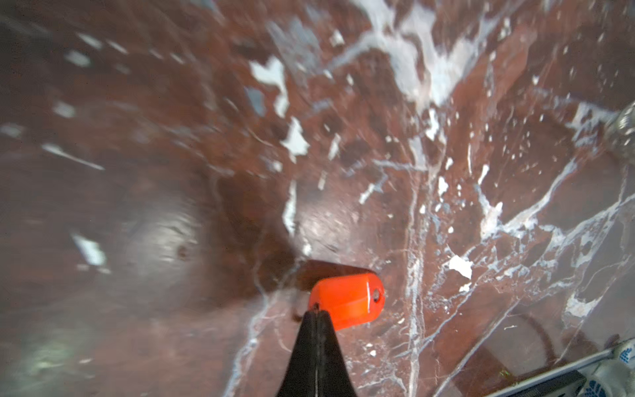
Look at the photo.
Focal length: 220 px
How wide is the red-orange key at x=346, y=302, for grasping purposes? I'd say 1.0 in.
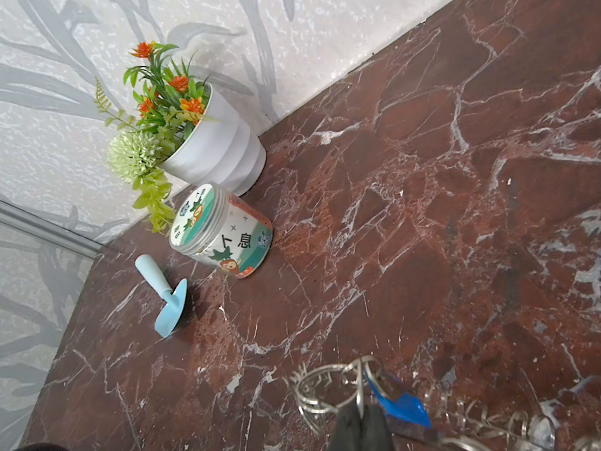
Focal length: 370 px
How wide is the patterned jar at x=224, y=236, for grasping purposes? I'd say 3.1 in.
